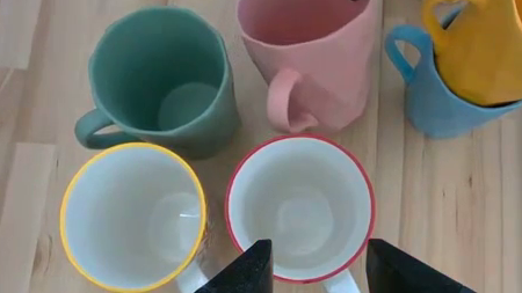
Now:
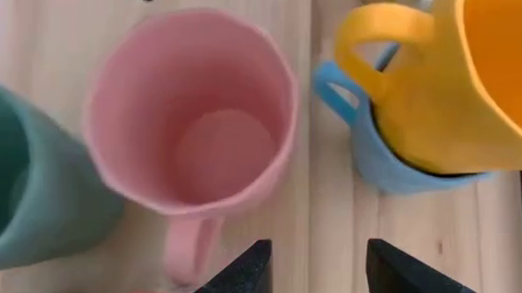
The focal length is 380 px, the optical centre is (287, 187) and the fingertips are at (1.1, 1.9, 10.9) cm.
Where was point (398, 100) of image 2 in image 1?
[458, 47]
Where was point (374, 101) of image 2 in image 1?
[436, 51]
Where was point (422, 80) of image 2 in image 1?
[479, 29]
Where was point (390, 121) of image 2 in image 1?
[449, 65]
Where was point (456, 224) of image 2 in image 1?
[484, 163]
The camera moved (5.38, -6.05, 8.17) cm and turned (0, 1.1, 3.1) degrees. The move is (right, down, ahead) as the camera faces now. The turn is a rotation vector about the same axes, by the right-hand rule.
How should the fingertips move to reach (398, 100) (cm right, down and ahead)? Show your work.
Same point in image 1: (458, 47)
Lens distortion: small
With the camera's turn undone = (458, 47) rotated by (0, -1.1, -3.1) degrees = (442, 39)
Disparity in y = 39 - 100 = -61 px
Pixels from centre = 39 - 187 = -148 px
Depth = (focal length * move down - pixels from centre * move ahead) / disparity = (380 * (-6.05) - (-148) * 8.17) / (-61) = (-2299 - (-1209.16)) / (-61) = -1089.84 / (-61) = 17.9 cm
Right of the camera = (x - centre x) * depth / focal length = (398 - 287) * 17.9 / 380 = 5.2 cm
Down from the camera = (y - centre y) * depth / focal length = (100 - 187) * 17.9 / 380 = -4.1 cm
From the fingertips = (right, down, depth) - fingertips = (5.2, -4.1, 17.9) - (1.1, 1.9, 10.9) = (4.1, -6.0, 7.0) cm
If I closed now, would that point be between the fingertips? no
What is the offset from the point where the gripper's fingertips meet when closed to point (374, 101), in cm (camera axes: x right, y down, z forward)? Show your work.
Same point in image 1: (436, 51)
Lens distortion: small
With the camera's turn undone = (436, 51) rotated by (0, -1.1, -3.1) degrees = (420, 44)
Disparity in y = 44 - 101 = -57 px
Pixels from centre = 44 - 187 = -143 px
Depth = (focal length * move down - pixels from centre * move ahead) / disparity = (380 * (-6.05) - (-143) * 8.17) / (-57) = (-2299 - (-1168.31)) / (-57) = -1130.69 / (-57) = 19.8 cm
Right of the camera = (x - centre x) * depth / focal length = (374 - 287) * 19.8 / 380 = 4.5 cm
Down from the camera = (y - centre y) * depth / focal length = (101 - 187) * 19.8 / 380 = -4.5 cm
From the fingertips = (right, down, depth) - fingertips = (4.5, -4.5, 19.8) - (1.1, 1.9, 10.9) = (3.4, -6.4, 8.9) cm
If I closed now, would that point be between the fingertips? no
